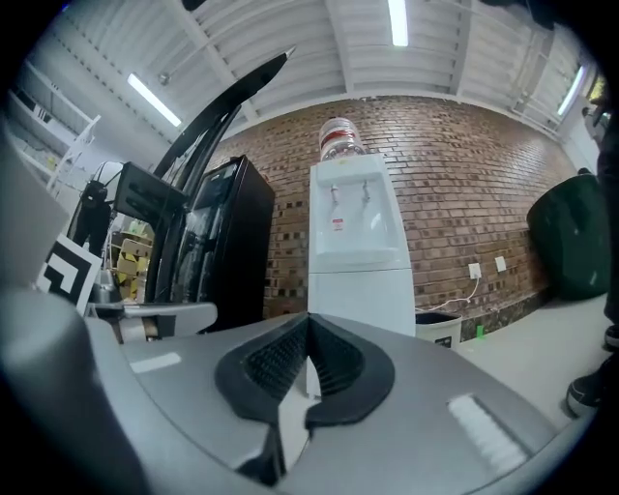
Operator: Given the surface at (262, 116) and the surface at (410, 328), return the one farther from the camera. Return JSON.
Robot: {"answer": "surface at (262, 116)"}
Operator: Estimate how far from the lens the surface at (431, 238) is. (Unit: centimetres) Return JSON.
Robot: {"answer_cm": 69.3}
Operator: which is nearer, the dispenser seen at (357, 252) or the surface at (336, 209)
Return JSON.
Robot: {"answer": "dispenser seen at (357, 252)"}
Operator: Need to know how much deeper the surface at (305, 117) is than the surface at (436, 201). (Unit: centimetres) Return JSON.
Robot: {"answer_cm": 62.2}
